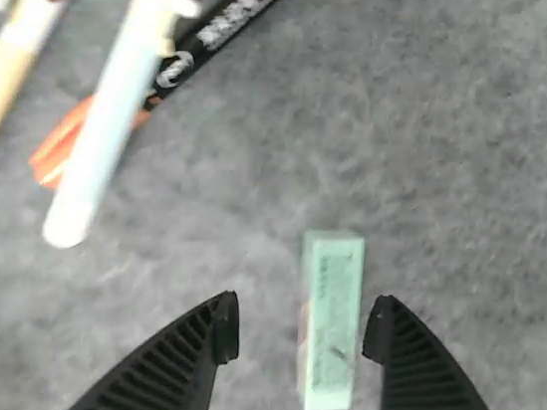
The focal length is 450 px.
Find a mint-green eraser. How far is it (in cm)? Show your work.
Location: (332, 318)
Edge pixels: (299, 321), (359, 325)
Apparent size = sqrt((359 - 299)**2 + (325 - 321)**2) = 60 px
Real size ~ 2.1 cm
Distance from the camera = focal length * real size / apparent size = 450 * 2.1 / 60 = 15.8 cm
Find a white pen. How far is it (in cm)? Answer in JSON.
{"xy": [113, 114], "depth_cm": 13.4}
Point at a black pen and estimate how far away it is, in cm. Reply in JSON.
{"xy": [222, 27], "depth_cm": 14.3}
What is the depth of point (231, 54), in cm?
14.7
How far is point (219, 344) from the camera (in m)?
0.117
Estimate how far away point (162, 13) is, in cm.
13.2
